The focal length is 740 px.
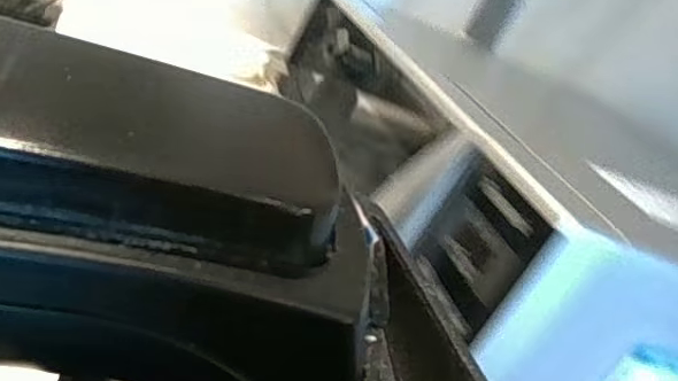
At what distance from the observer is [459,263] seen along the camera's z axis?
0.419m

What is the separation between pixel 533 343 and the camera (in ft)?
1.260

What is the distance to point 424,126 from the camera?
1.579ft

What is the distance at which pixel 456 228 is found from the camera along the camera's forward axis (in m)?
0.427

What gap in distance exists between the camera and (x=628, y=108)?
80.0 centimetres

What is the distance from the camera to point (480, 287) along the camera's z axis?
0.397m
